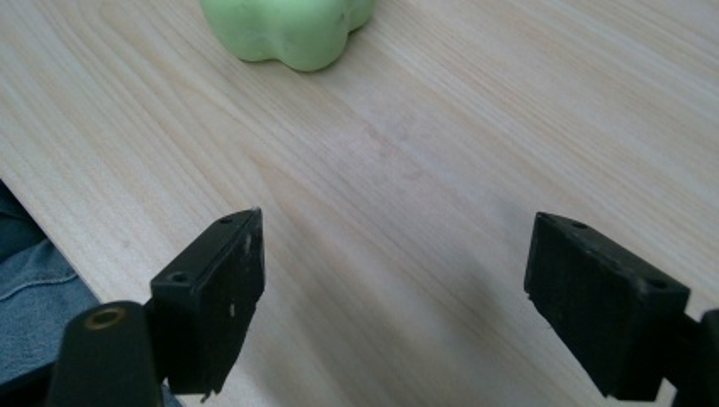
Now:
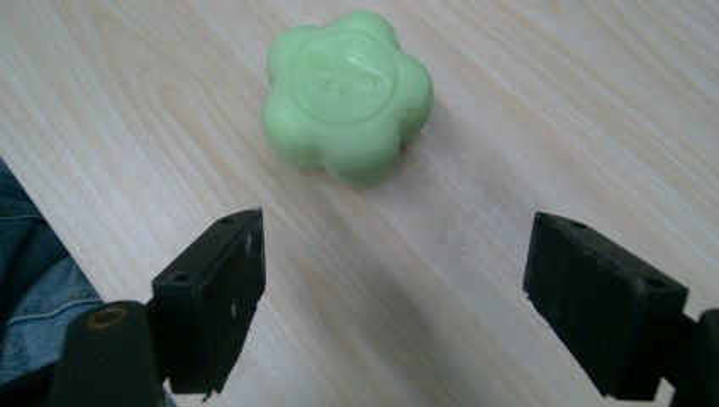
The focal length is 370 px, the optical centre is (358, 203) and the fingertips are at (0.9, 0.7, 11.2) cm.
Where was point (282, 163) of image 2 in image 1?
[230, 60]
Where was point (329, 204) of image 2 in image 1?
[284, 95]
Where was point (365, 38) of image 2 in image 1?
out of view
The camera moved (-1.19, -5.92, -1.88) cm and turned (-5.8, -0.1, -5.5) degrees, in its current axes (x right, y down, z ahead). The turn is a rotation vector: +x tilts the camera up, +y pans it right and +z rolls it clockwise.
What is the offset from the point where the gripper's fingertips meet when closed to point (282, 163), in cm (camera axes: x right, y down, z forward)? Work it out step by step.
Match in image 1: (230, 60)
Lens distortion: small
Without the rotation = (230, 60) rotated by (5.8, 0.1, 5.5) degrees = (241, 3)
Disparity in y = 3 − 163 = -160 px
Pixels from centre = 3 − 203 = -200 px
Depth = (focal length × move down − pixels from centre × move ahead) ÷ disparity = (370 × (-5.92) − (-200) × (-1.88)) ÷ (-160) = (-2190.4 − 376) ÷ (-160) = -2566.4 ÷ (-160) = 16.0 cm
Right of the camera = (x − centre x) × depth ÷ focal length = (282 − 358) × 16.0 ÷ 370 = -3.3 cm
Down from the camera = (y − centre y) × depth ÷ focal length = (163 − 203) × 16.0 ÷ 370 = -1.7 cm
From the fingertips = (right, down, depth) − fingertips = (-3.3, -1.7, 16.0) − (0.9, 0.7, 11.2) = (-4.2, -2.4, 4.8) cm
Between the fingers? no
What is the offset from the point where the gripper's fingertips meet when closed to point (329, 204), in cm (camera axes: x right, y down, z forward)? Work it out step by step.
Match in image 1: (284, 95)
Lens distortion: small
Without the rotation = (284, 95) rotated by (5.8, 0.1, 5.5) degrees = (295, 46)
Disparity in y = 46 − 204 = -158 px
Pixels from centre = 46 − 203 = -157 px
Depth = (focal length × move down − pixels from centre × move ahead) ÷ disparity = (370 × (-5.92) − (-157) × (-1.88)) ÷ (-158) = (-2190.4 − 295.16) ÷ (-158) = -2485.56 ÷ (-158) = 15.7 cm
Right of the camera = (x − centre x) × depth ÷ focal length = (329 − 358) × 15.7 ÷ 370 = -1.2 cm
Down from the camera = (y − centre y) × depth ÷ focal length = (204 − 203) × 15.7 ÷ 370 = 0.0 cm
From the fingertips = (right, down, depth) − fingertips = (-1.2, 0.0, 15.7) − (0.9, 0.7, 11.2) = (-2.1, -0.7, 4.5) cm
Between the fingers? no
